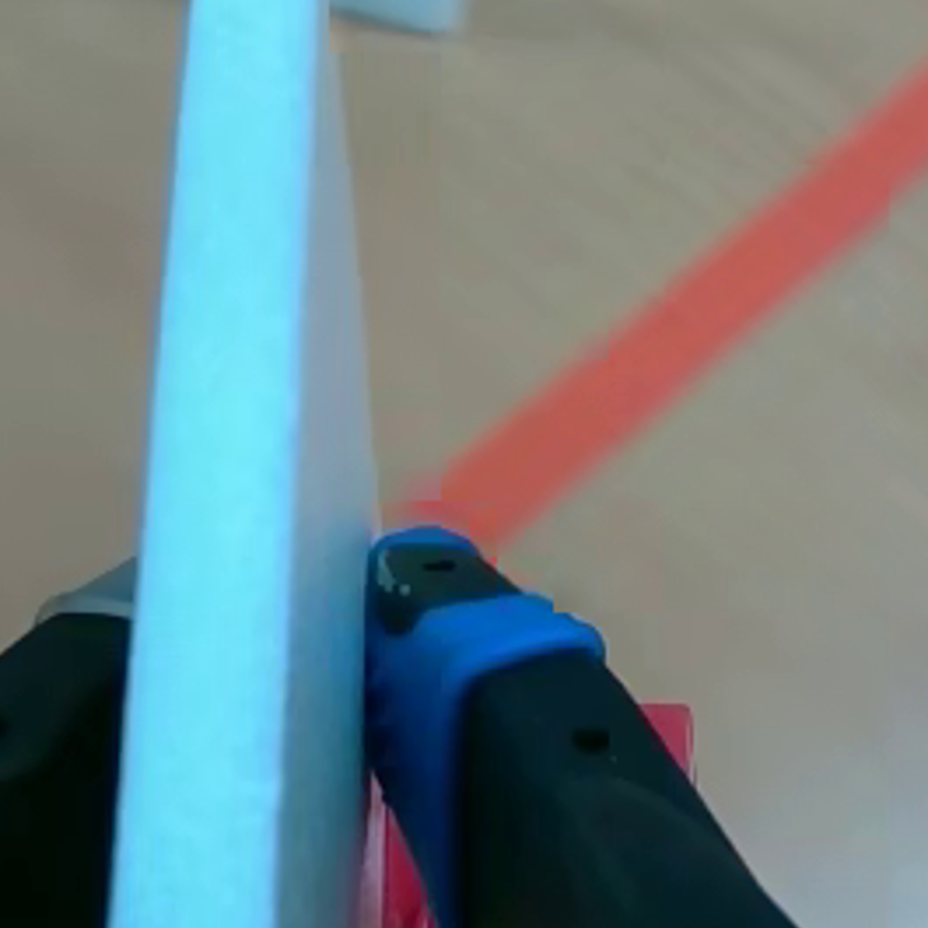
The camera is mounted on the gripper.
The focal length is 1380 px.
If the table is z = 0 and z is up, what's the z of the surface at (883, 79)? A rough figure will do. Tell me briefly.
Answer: It's 0cm up.
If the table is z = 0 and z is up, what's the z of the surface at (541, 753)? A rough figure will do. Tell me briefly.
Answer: Its height is 15cm.
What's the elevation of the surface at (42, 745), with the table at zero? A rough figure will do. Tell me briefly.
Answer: It's 15cm up.
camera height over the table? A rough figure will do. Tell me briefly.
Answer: It's 23cm up.
